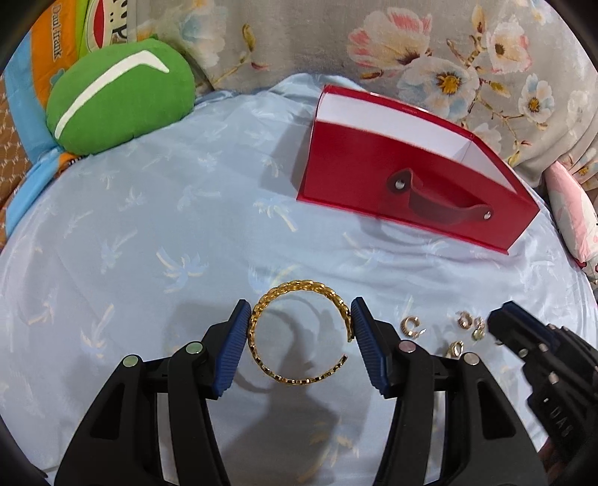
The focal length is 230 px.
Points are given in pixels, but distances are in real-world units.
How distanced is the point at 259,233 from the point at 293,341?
0.334ft

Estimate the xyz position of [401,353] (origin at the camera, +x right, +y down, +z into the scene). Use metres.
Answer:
(0.037, 0.040, 0.071)

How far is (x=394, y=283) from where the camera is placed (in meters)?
0.19

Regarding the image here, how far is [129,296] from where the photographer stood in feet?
0.47

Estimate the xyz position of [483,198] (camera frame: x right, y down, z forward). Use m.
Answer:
(0.208, -0.050, 0.196)

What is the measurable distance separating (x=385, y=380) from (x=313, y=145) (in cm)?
19.4

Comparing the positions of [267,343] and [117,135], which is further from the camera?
[117,135]

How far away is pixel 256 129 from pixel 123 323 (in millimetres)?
338

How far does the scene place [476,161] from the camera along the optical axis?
13.16 inches

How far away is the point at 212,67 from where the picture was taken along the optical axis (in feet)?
1.30

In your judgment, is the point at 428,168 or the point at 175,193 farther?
the point at 175,193

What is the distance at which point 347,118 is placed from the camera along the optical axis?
382mm

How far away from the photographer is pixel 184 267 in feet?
0.56

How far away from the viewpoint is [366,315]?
9.9 centimetres

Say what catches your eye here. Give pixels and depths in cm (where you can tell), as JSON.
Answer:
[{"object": "gold chain bracelet", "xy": [299, 333]}, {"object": "pale blue sheet", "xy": [150, 224], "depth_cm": 19.6}]

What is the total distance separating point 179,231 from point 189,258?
3.5cm

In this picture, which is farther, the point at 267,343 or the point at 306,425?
the point at 267,343

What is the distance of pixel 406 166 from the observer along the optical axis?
0.20 metres
